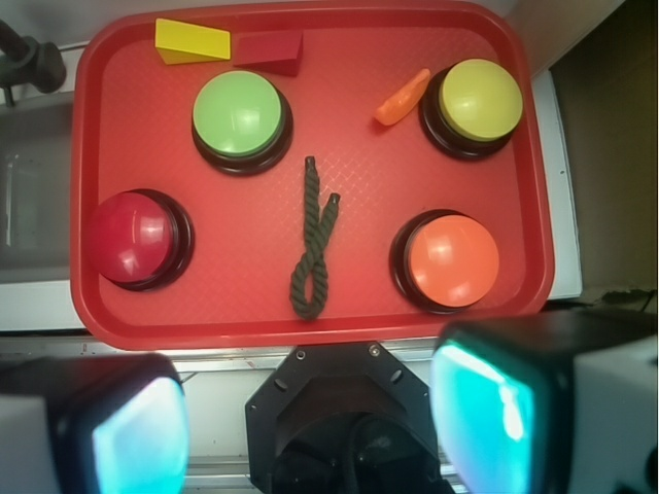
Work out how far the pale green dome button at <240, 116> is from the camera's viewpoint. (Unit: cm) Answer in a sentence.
The pale green dome button at <240, 116> appears at a camera distance of 26.7 centimeters.
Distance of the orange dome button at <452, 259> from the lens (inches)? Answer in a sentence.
The depth of the orange dome button at <452, 259> is 10.2 inches.
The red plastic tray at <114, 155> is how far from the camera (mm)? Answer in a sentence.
The red plastic tray at <114, 155> is at a depth of 294 millimeters.
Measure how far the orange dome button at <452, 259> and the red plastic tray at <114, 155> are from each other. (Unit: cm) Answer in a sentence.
The 3D distance between the orange dome button at <452, 259> and the red plastic tray at <114, 155> comes to 30.1 centimeters.
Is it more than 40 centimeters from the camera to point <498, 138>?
nope
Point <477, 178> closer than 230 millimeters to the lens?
nope
